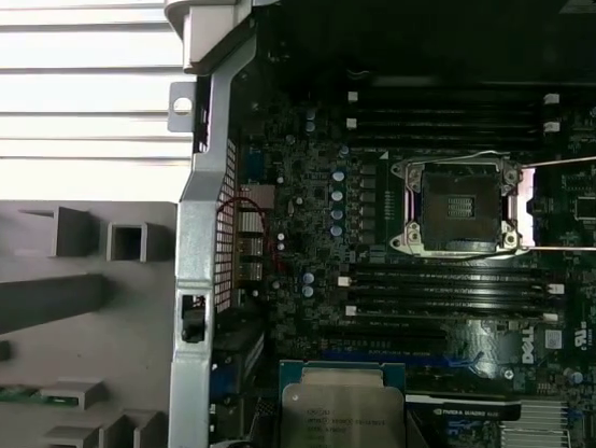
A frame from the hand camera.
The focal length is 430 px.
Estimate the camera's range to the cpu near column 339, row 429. 13.7 cm
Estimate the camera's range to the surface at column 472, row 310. 31.3 cm
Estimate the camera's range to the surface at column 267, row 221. 31.1 cm
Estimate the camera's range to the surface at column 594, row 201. 31.7 cm
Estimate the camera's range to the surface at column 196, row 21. 18.7 cm
